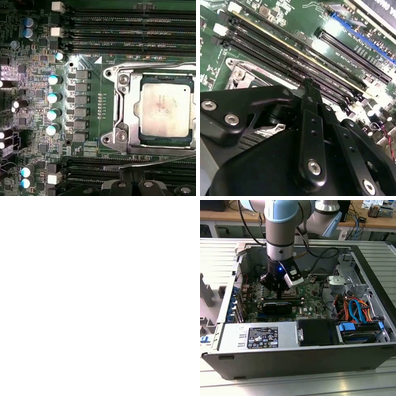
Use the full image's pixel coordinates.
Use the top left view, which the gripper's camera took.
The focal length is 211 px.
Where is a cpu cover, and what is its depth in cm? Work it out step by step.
Location: (126, 109)
Opposite edges: (163, 154), (165, 63)
Size in pixels = sqrt((165 - 163)^2 + (154 - 63)^2) = 91 px
Physical size: about 7.5 cm
Depth = focal length * physical size / size in pixels = 211 * 7.5 / 91 = 17.4 cm
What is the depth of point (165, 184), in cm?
16.8
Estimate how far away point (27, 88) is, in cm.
18.0
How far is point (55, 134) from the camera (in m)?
0.179
